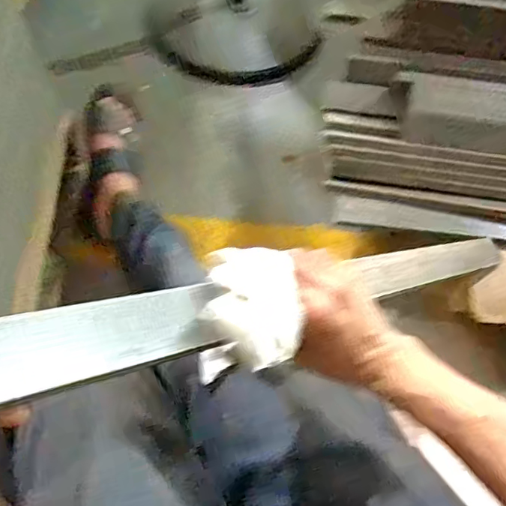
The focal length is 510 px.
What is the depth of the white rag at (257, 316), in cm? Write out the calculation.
Edge pixels: (252, 247), (252, 371)
Real size ≈ 8.8 cm
Apparent size = 371 - 247 = 124 px
Distance = focal length · real size / apparent size = 510 · 8.8 / 124 = 36.2 cm
